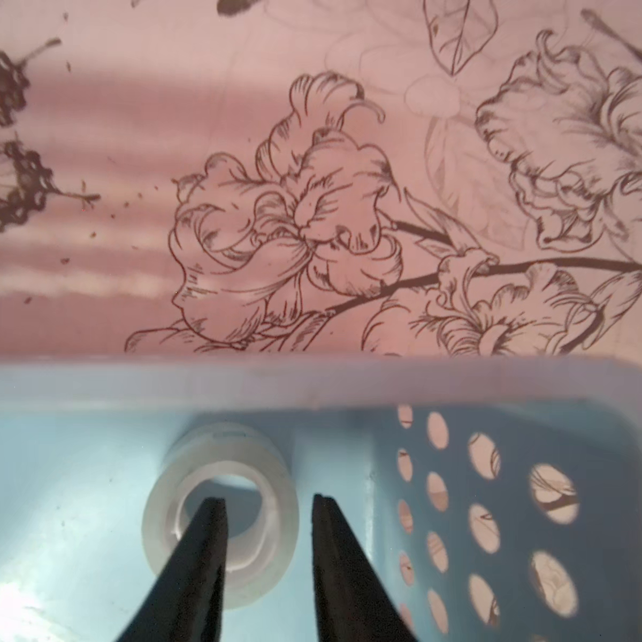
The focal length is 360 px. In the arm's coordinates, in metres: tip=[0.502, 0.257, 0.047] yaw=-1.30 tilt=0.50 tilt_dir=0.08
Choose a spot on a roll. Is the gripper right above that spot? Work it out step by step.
Roll: pixel (219, 449)
Where the gripper would land: (267, 498)
Offset right in the image: about -0.014 m
Offset up in the image: about 0.013 m
Image right, in the arm's axes = (cos(yaw), sin(yaw)) = (cos(-1.30), sin(-1.30)) = (0.267, -0.964)
Image up, in the arm's axes = (-sin(yaw), cos(yaw)) = (0.964, 0.267)
Move = offset right * image right + offset up * image up = -0.014 * (0.267, -0.964) + 0.013 * (0.964, 0.267) = (0.009, 0.017) m
New position = tip + move = (0.502, 0.257) + (0.009, 0.017) = (0.511, 0.274) m
Distance to move = sqrt(0.009^2 + 0.017^2) = 0.019 m
Lined up (within 0.02 m)? 0.019 < 0.02, so yes
